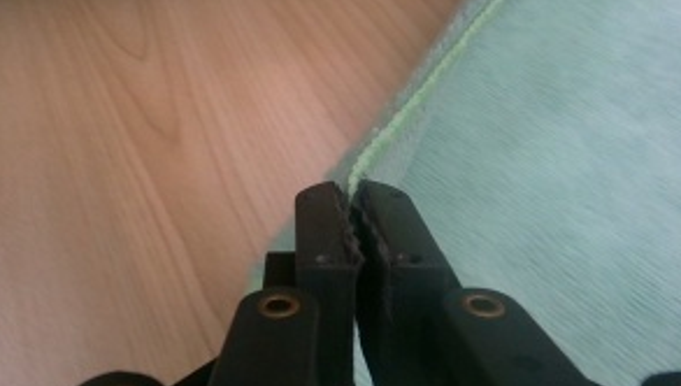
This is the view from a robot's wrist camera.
Measured from the camera, the spot at pixel (363, 112) is 18.8 centimetres away.
The spot at pixel (154, 205) has a depth from the camera of 16.2 centimetres.
The scene depth at the spot at pixel (70, 154) is 16.7 centimetres.
The spot at pixel (579, 170) appears at a camera distance of 18.2 centimetres.
